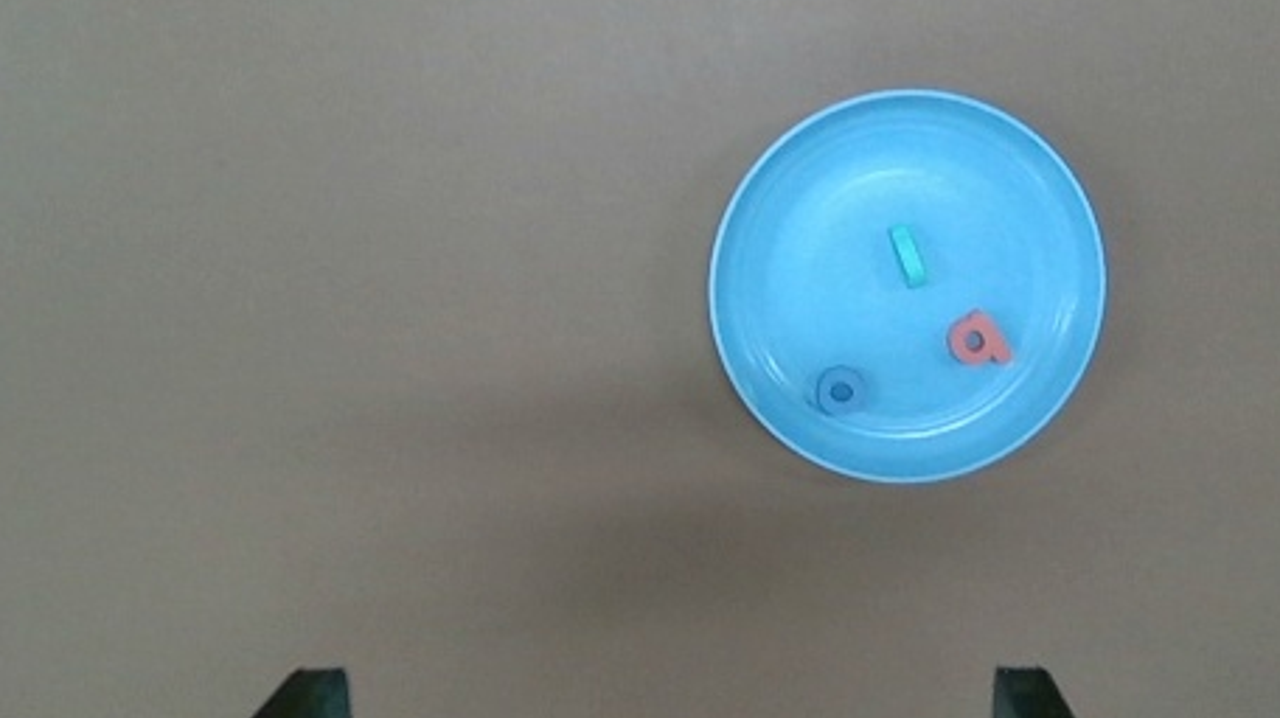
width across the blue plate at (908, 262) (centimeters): 20
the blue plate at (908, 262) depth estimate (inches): 22
